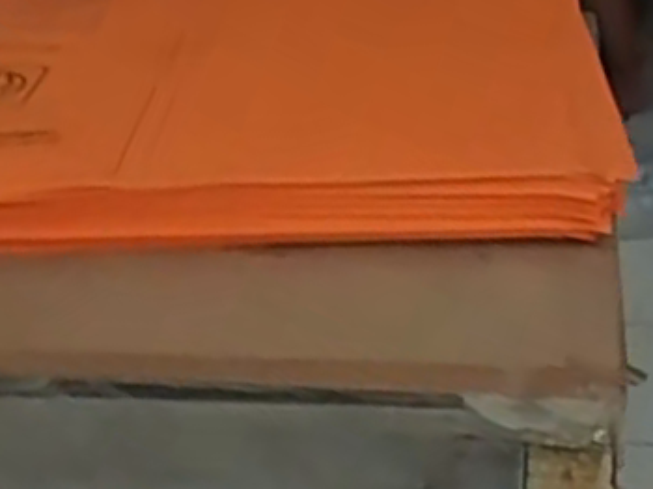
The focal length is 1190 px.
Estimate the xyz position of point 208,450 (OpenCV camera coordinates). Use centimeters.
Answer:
(-5.0, 8.7, 50.7)

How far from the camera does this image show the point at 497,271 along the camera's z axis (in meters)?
0.60

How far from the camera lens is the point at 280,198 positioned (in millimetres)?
625

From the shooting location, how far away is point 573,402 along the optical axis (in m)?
0.51

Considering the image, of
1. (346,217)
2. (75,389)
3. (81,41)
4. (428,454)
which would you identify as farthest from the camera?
(81,41)

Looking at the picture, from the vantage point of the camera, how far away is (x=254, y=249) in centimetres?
62.0

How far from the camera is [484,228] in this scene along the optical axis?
61.4cm

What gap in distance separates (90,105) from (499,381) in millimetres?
352

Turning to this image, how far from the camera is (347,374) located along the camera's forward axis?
1.762 feet

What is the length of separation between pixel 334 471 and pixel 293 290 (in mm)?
116

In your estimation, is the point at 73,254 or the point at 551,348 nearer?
the point at 551,348

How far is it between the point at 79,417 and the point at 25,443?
0.03m

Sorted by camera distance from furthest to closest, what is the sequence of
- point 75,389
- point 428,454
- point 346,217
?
point 346,217 → point 75,389 → point 428,454

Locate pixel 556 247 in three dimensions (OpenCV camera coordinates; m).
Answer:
(0.117, 0.001, 0.609)

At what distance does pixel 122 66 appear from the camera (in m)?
0.79

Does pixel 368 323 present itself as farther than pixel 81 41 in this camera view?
No

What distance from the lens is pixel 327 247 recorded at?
2.039 ft

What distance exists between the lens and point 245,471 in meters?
0.50

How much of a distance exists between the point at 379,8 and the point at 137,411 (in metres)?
0.40

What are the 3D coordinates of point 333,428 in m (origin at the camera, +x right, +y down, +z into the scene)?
(0.003, 0.078, 0.511)

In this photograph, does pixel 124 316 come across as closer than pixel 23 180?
Yes

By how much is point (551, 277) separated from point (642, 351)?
65.01 inches

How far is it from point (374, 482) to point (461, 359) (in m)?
0.08
